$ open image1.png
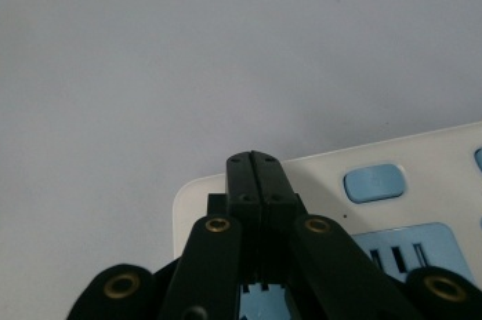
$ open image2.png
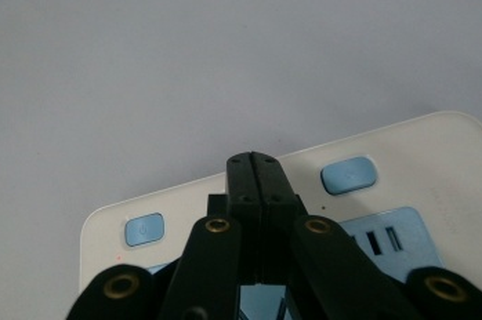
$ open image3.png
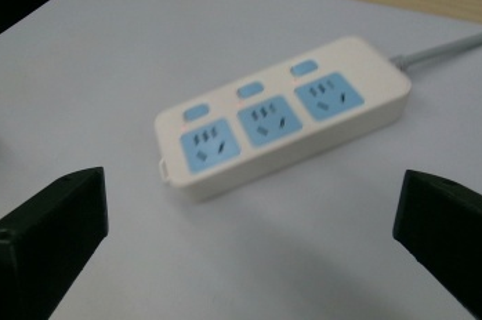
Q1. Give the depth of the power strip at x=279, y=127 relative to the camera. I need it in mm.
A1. 191 mm

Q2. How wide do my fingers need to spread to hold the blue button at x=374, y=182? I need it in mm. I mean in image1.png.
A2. 12 mm

